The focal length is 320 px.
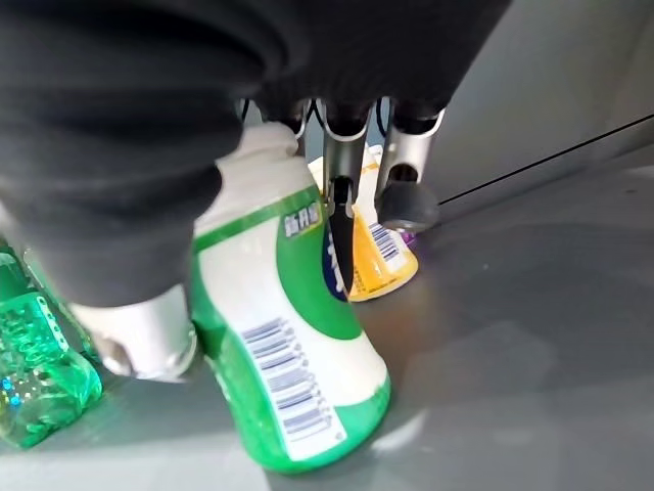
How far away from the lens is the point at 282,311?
88 millimetres

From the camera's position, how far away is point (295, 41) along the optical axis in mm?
57

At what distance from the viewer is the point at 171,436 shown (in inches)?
6.36

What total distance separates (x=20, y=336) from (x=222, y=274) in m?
0.270

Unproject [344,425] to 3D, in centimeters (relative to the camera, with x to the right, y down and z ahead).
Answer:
(0.9, 4.5, 9.0)

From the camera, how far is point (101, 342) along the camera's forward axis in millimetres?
74

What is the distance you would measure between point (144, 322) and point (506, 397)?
0.097m

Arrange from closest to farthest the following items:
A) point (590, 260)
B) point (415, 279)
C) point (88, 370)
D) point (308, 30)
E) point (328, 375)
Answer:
point (308, 30) → point (328, 375) → point (590, 260) → point (415, 279) → point (88, 370)

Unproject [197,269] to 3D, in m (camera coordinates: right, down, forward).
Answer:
(-0.030, 0.002, 0.084)

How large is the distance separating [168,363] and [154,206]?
42mm

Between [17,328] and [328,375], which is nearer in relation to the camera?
[328,375]

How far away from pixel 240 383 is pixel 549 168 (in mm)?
298

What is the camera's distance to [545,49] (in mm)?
237

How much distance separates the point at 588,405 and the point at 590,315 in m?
0.041

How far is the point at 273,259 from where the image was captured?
0.086 m

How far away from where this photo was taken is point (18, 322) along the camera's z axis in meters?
0.253

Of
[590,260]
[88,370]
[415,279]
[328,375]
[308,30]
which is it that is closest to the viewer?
[308,30]

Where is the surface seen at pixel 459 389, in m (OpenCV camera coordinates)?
(0.047, 0.040, 0.102)

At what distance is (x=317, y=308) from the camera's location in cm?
9.1

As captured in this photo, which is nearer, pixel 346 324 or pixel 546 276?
pixel 346 324

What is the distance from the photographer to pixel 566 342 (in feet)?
0.326

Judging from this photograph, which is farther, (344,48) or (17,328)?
(17,328)

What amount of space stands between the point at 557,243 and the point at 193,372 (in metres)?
0.174
